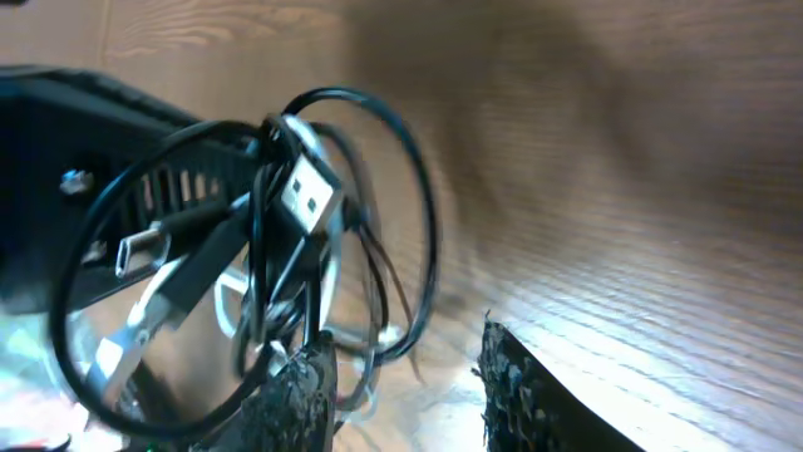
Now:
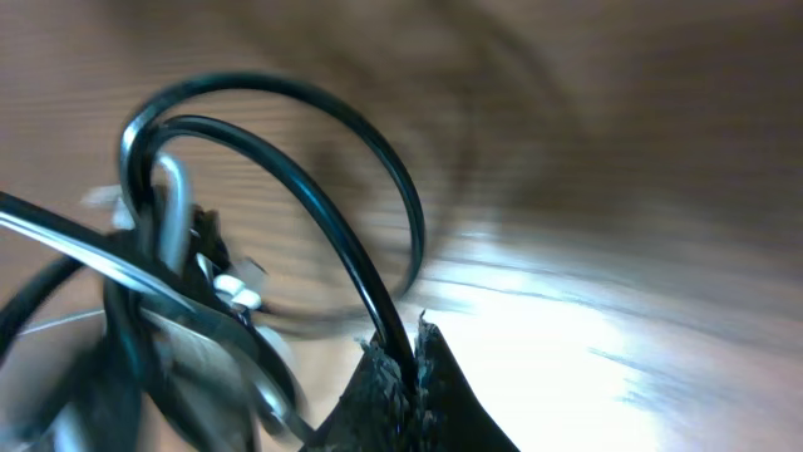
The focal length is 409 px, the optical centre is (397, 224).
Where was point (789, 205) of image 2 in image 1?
out of view
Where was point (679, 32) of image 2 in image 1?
out of view
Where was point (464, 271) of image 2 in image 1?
[721, 425]
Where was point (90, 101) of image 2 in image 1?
[365, 146]
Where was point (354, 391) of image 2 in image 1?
on the gripper
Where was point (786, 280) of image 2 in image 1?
out of view
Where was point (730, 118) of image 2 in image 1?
out of view
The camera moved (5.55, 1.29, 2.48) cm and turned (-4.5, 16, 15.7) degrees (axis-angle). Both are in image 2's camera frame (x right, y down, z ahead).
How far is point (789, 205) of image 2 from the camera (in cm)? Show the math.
In image 1: out of view, so can't triangulate
Estimated depth ≈ 10.0 cm
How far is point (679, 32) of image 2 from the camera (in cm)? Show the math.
In image 1: out of view, so can't triangulate
Estimated depth ≈ 10.4 cm
